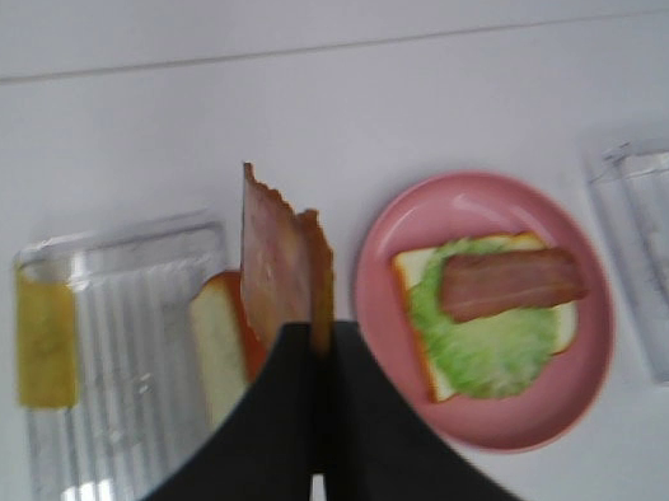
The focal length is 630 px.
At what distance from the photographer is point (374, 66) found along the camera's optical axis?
0.546m

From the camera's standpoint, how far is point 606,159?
0.577 m

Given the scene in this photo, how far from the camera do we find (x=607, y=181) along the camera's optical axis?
570mm

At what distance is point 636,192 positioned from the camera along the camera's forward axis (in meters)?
0.575

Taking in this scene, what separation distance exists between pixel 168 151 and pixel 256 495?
17.49 inches

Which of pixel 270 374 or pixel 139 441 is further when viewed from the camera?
pixel 139 441

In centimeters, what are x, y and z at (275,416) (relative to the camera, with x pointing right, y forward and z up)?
(-0.8, 8.6, -2.2)

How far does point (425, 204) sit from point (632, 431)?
23.8 centimetres

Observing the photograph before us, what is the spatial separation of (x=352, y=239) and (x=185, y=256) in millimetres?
131

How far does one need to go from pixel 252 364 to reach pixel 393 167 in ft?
0.838

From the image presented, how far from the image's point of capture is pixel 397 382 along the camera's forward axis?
47.1cm

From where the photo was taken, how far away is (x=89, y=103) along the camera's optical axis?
1.566 feet

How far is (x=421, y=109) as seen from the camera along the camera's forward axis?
54.6 cm

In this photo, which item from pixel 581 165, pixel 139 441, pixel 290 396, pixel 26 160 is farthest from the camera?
pixel 581 165

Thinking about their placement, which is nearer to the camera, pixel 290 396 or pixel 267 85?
pixel 290 396

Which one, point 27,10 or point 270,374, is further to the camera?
point 27,10

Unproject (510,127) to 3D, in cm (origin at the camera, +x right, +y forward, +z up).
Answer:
(15.8, 56.3, 11.0)

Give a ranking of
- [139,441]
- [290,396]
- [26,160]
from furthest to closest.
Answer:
[26,160] > [139,441] > [290,396]

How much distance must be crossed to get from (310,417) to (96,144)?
428mm

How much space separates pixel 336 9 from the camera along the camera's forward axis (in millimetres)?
552

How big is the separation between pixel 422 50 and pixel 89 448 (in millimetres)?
417

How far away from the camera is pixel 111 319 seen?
442mm

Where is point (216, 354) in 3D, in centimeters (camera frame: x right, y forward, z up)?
(-7.1, 38.3, -6.2)
